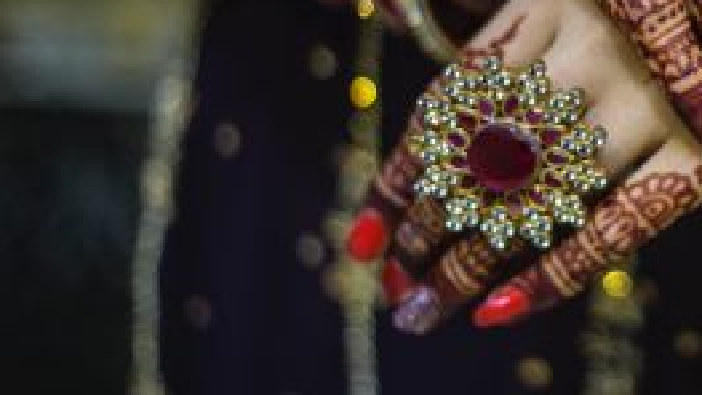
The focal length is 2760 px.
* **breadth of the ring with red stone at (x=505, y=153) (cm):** 5.3
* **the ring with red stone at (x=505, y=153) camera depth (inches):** 28.1
